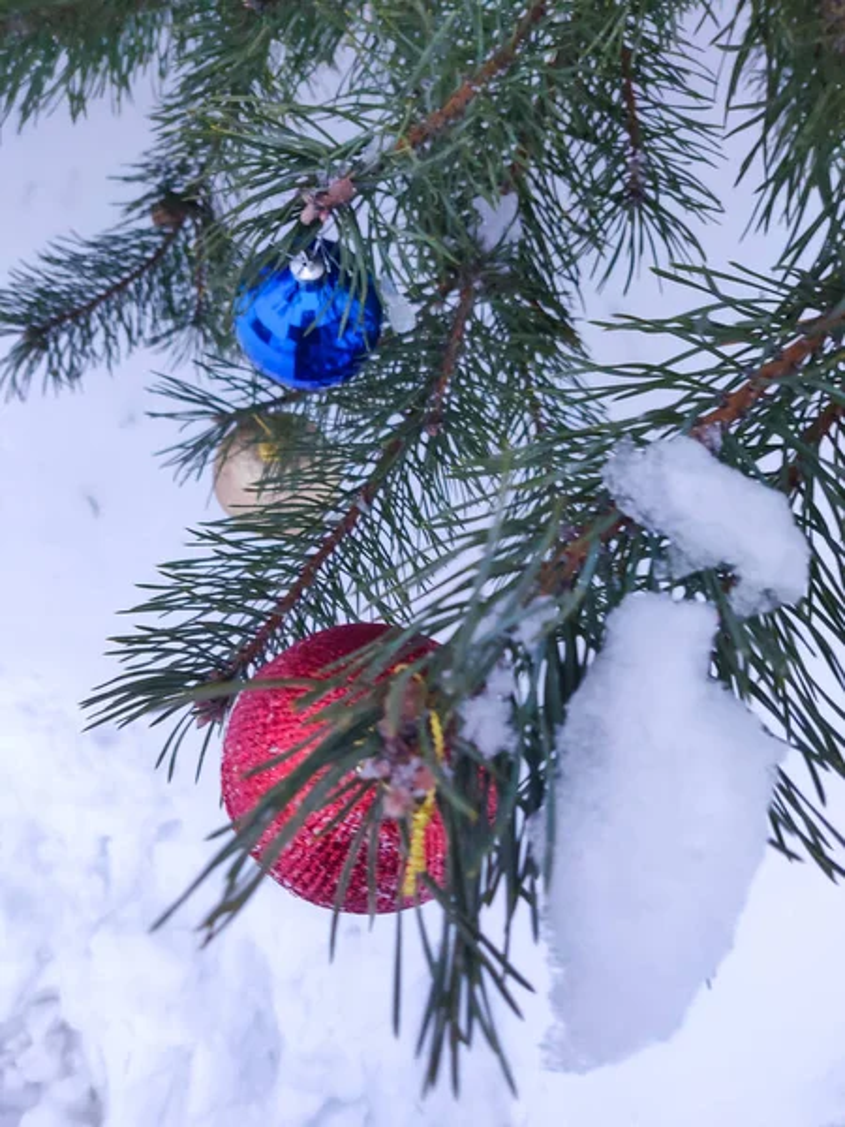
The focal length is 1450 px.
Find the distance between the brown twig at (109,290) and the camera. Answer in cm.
73.5 cm

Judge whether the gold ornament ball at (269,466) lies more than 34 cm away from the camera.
Yes

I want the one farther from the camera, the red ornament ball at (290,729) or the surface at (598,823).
The red ornament ball at (290,729)

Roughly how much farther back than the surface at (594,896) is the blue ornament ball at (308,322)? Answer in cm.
17.8 cm

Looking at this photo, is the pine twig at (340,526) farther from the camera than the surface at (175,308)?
No

